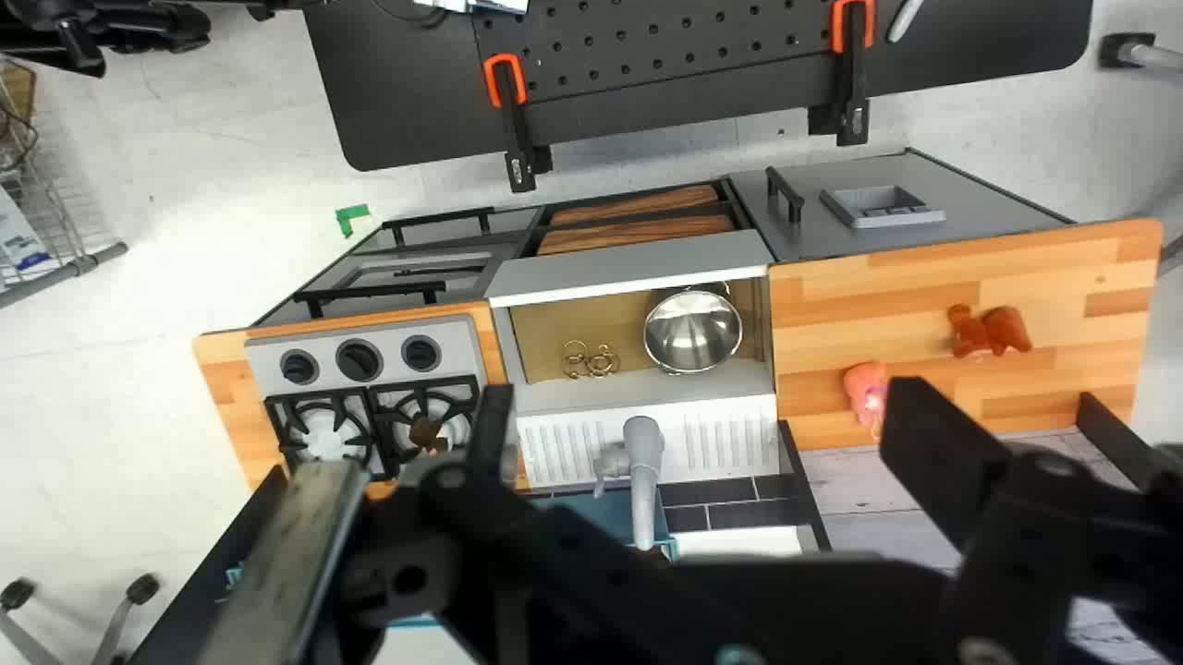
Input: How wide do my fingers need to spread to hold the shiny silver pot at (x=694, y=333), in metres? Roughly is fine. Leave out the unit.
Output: 0.12
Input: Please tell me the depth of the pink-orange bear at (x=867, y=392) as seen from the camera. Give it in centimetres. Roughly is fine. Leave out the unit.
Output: 78
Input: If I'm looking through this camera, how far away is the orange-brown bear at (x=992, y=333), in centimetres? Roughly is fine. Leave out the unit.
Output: 72
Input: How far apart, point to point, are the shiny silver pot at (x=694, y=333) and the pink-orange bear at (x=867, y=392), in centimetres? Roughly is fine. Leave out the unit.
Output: 21
